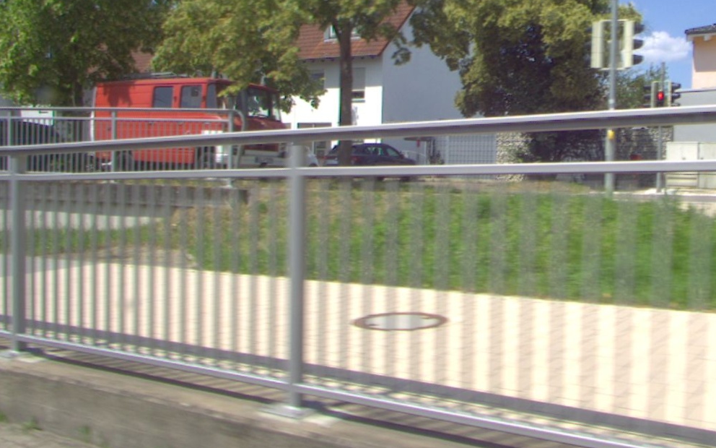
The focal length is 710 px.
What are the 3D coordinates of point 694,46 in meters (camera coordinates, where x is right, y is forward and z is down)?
(14.98, 29.32, -7.58)

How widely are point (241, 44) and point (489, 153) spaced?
1707 cm

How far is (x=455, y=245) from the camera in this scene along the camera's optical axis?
27.9 ft

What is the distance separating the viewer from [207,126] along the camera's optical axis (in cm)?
1616

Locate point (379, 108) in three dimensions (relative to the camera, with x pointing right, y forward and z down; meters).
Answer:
(1.11, 33.31, -5.22)

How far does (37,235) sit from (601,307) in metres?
4.33

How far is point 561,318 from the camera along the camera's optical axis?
5.55 metres

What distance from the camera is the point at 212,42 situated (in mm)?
14865

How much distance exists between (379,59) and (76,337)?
2920 centimetres

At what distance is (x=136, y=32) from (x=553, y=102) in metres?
12.1

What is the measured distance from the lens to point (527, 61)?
22.1m

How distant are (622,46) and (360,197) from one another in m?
5.55

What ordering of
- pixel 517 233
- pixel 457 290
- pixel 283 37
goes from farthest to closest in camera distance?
pixel 283 37, pixel 517 233, pixel 457 290

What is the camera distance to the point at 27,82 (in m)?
18.5

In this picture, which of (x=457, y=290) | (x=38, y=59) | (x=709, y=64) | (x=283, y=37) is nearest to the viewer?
(x=457, y=290)

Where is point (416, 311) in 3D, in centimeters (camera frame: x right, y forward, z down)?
(54, 624, 73)

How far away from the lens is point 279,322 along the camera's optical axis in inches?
231

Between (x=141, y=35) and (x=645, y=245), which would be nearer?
(x=645, y=245)

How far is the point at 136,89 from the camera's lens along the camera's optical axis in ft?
58.6

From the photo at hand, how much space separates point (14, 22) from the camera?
1853 cm

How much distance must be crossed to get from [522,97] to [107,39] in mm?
11488

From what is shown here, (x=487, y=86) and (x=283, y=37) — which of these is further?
(x=487, y=86)
